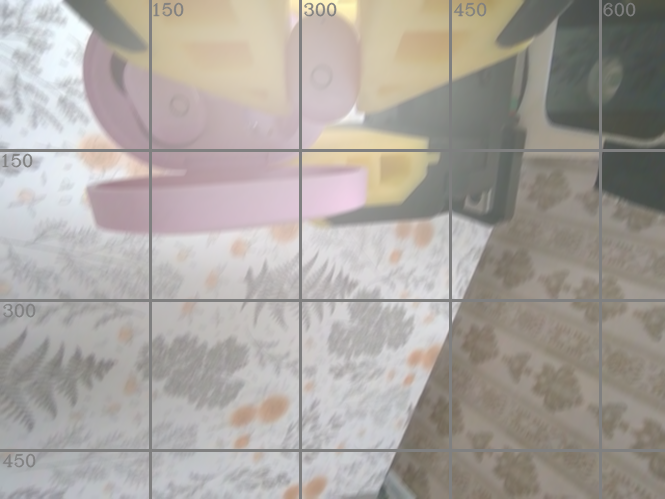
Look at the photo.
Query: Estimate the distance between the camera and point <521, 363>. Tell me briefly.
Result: Looks like 63.7 cm.
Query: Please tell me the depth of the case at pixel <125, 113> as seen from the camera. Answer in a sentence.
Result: I'd estimate 9.3 cm.
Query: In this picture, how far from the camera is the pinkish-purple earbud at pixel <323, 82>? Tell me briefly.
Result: About 7.7 cm from the camera.
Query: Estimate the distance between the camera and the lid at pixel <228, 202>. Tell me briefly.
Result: Around 7.2 cm.
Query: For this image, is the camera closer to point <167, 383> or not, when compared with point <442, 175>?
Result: no
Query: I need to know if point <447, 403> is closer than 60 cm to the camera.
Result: no
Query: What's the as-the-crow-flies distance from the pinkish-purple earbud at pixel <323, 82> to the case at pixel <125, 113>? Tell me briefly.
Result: Straight line: 4.8 cm.
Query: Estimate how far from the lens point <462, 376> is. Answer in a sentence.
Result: It's about 70.7 cm away.
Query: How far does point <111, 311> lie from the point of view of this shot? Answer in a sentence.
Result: That's 37.5 cm.
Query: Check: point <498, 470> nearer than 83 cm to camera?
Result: yes
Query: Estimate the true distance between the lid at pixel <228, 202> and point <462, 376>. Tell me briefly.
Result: About 72.1 cm.
